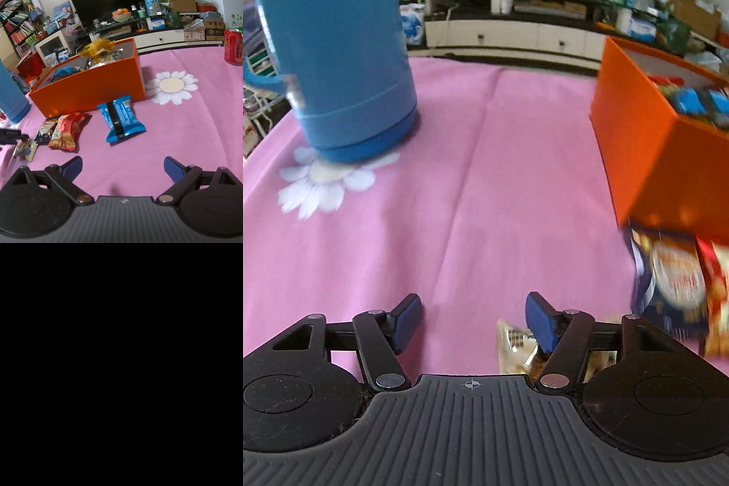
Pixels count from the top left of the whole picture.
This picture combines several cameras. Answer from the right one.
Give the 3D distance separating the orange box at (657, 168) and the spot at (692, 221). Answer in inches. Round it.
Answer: around 3 inches
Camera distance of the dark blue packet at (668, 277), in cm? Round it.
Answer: around 15 centimeters
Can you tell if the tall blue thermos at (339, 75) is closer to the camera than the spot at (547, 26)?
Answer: yes
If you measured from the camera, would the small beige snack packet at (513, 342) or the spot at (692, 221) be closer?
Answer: the small beige snack packet at (513, 342)
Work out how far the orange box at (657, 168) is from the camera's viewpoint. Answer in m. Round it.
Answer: around 0.14 meters
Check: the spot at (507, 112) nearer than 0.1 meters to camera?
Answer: no
